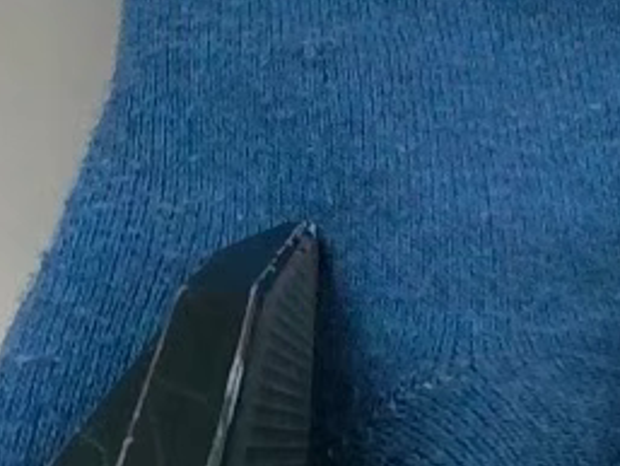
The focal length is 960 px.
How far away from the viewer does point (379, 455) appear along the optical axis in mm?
88

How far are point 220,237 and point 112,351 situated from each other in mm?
16

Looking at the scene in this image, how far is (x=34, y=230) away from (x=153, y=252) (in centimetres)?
2.4

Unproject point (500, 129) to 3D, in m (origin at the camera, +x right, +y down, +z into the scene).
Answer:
(0.021, -0.011, 0.104)

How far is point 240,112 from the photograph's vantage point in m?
0.11

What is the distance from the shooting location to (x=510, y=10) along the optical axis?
4.32 inches

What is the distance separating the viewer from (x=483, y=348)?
92 mm

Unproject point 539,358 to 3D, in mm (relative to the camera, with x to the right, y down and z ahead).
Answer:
(22, 12, 90)

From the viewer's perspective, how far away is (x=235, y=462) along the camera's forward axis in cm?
6.6

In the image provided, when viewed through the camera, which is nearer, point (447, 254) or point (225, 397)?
point (225, 397)

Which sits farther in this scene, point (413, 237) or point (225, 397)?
point (413, 237)

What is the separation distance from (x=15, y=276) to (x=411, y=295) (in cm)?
4.8

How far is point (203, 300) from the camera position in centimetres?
7.9

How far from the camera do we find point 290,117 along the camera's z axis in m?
0.11

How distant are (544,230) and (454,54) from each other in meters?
0.02

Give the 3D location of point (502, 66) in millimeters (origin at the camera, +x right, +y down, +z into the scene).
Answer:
(22, -19, 107)

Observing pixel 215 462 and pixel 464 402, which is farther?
pixel 464 402

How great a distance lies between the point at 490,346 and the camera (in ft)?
0.30

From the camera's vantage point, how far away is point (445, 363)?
0.09m

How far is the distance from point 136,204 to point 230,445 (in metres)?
0.04
